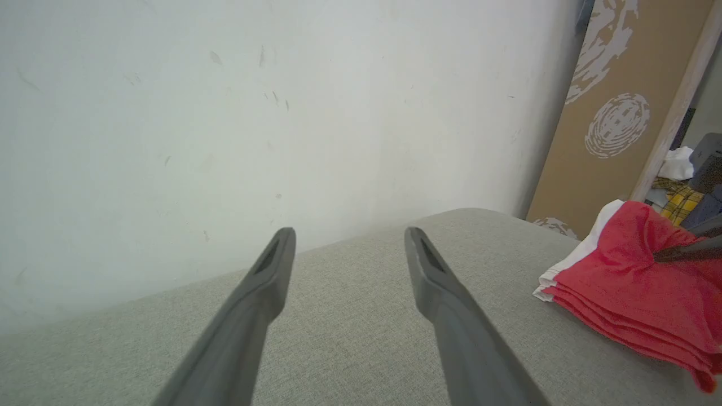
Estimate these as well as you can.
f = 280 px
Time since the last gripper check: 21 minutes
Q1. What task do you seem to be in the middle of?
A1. Folding or handling cloth

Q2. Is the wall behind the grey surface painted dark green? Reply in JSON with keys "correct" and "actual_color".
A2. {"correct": false, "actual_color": "white"}

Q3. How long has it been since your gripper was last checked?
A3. It has been 21 minutes since my gripper was last checked.

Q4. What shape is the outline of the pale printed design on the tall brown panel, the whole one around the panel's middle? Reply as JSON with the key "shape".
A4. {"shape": "roughly circular"}

Q5. Farther one, the white wall near (x=225, y=113) or the brown patterned board near (x=615, y=113)?
A5. The brown patterned board

